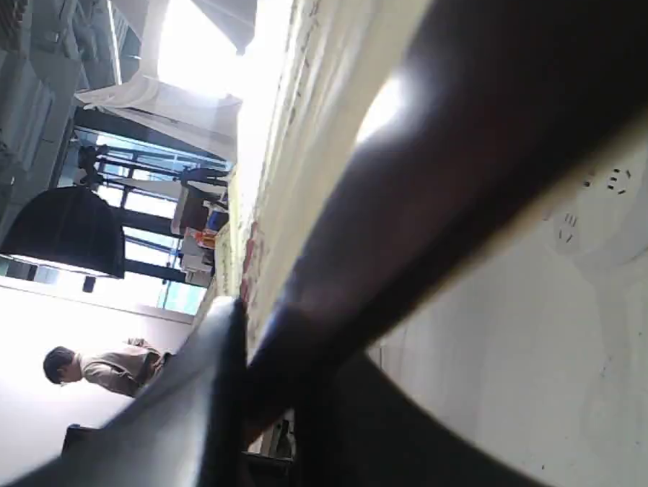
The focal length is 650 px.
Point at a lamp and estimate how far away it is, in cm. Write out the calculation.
Pixel: (64, 236)
Edge pixels: (16, 217), (124, 238)
Apparent span = √((124 − 16)² + (238 − 217)²) = 110 px
Real span ≈ 63.0 cm
Distance from the camera = focal length × real span / apparent span = 650 × 63.0 / 110 = 372.3 cm
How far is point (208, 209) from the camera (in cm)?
356.3
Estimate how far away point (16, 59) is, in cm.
538.4
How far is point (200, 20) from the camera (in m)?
2.222
